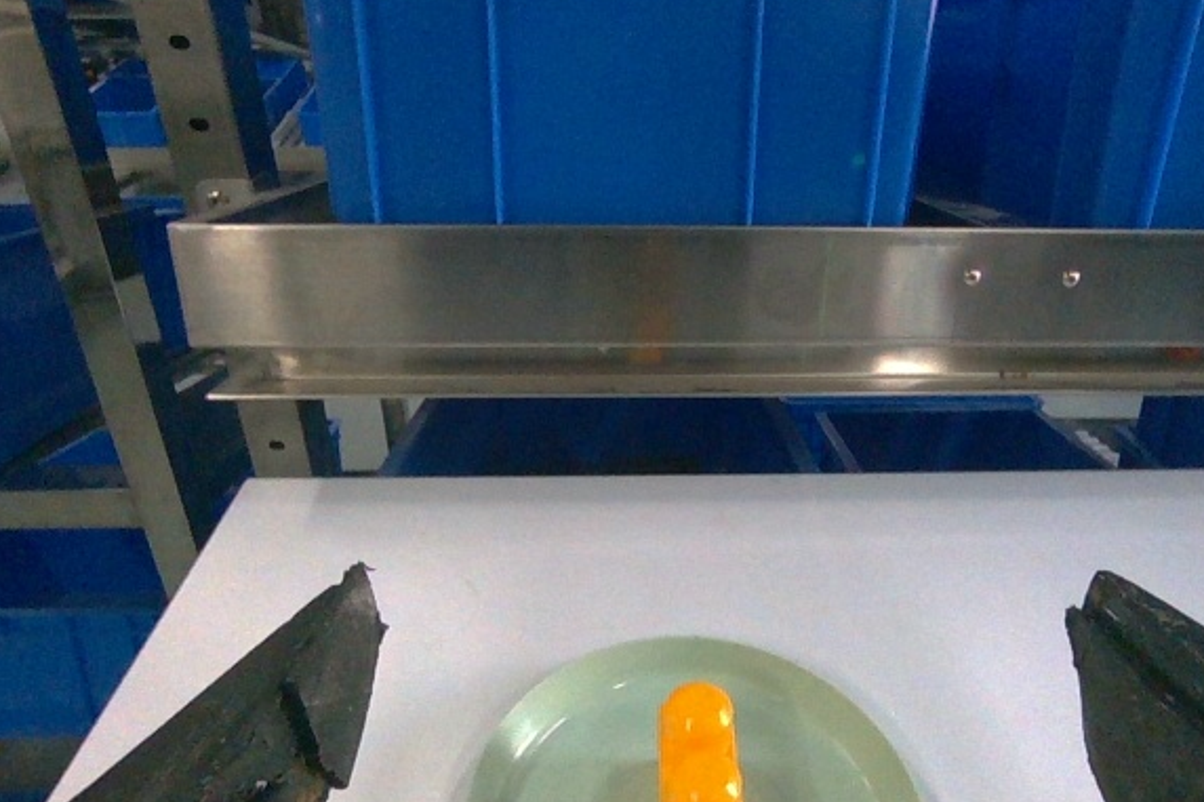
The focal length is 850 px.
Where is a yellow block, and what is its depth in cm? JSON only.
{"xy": [704, 796], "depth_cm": 29.9}
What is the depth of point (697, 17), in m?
0.417
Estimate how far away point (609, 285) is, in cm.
46.5
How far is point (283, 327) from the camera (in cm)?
47.0
